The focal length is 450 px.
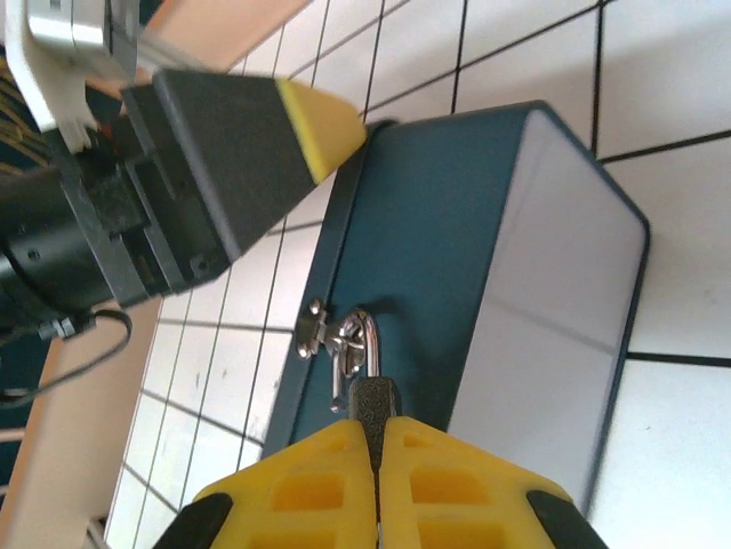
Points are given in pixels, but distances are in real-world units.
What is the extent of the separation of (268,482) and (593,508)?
0.619 feet

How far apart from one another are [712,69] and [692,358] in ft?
0.443

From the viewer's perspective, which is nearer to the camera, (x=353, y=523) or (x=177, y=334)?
(x=353, y=523)

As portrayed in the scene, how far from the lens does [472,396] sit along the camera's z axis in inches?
4.88

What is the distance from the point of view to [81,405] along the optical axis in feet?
2.106

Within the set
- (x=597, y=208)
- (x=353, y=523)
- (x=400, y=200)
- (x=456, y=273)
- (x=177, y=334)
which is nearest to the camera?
(x=353, y=523)

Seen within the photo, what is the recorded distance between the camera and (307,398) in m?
0.155

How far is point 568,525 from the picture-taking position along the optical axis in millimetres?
55

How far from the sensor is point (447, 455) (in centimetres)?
7.3

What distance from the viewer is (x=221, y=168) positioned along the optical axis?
135 millimetres

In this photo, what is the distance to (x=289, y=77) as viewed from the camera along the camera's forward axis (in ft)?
1.756

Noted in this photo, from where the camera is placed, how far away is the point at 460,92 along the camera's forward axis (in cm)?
32.4

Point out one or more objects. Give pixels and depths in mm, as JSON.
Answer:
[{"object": "little dark padlock", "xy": [374, 399], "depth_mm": 95}, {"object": "blue box", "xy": [444, 252], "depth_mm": 133}]

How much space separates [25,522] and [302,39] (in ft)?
2.389

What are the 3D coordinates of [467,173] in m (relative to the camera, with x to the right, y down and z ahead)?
(0.031, -0.032, 0.134)

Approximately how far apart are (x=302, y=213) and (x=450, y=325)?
0.333 m

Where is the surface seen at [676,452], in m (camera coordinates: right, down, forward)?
(0.127, 0.071, 0.182)

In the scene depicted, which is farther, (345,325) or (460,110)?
(460,110)
